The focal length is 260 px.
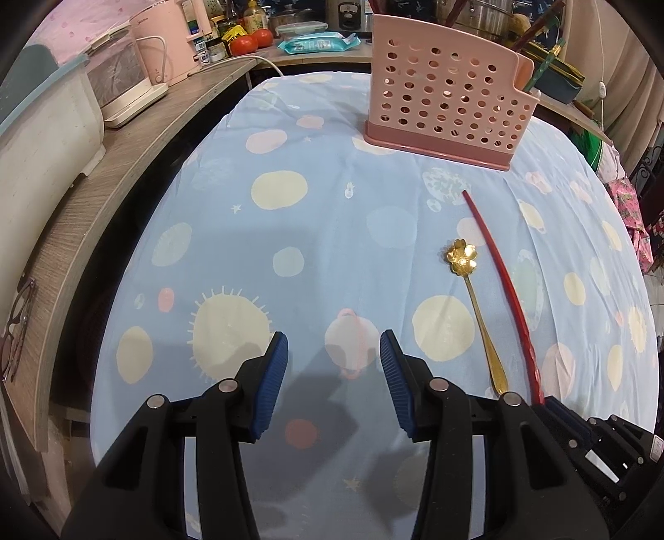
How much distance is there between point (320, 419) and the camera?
134 millimetres

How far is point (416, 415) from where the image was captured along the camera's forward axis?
67mm

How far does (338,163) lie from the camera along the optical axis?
0.237 m

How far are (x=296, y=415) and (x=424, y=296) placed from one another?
0.379 feet

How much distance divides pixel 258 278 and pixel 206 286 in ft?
0.140

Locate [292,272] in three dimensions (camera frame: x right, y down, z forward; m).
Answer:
(-0.029, 0.002, 0.182)

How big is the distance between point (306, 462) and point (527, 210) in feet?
0.970

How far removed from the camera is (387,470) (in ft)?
0.379

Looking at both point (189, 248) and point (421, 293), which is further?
point (189, 248)

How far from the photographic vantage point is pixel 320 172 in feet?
0.758

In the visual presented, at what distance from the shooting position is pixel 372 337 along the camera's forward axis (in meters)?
0.158

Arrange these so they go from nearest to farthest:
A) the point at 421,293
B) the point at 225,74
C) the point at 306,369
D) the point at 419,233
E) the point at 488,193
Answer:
1. the point at 306,369
2. the point at 421,293
3. the point at 419,233
4. the point at 488,193
5. the point at 225,74

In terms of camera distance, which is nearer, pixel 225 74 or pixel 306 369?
pixel 306 369

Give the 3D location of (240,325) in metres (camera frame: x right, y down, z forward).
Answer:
(-0.063, 0.038, 0.163)

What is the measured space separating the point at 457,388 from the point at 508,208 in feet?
0.704

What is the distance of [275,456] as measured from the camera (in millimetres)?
122

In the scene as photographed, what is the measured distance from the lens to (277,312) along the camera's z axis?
0.168 meters

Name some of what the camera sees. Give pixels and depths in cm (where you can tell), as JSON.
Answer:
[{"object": "basket", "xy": [448, 92], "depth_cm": 18.2}, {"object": "spoon", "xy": [473, 299], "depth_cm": 16.6}, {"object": "wooden counter", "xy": [137, 137], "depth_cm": 25.1}, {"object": "clear-lidded appliance", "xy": [120, 79]}, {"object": "pink kettle", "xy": [166, 42]}]
